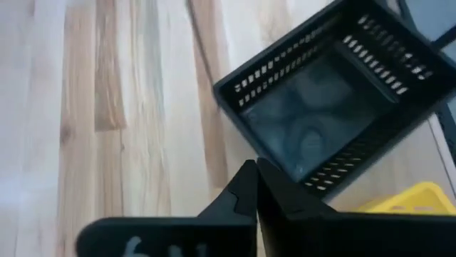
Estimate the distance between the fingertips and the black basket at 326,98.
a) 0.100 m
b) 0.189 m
b)
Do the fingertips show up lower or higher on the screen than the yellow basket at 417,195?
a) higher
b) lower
a)
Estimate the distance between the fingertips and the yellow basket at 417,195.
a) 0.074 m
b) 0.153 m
b)
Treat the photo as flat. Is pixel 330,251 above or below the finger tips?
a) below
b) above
a)
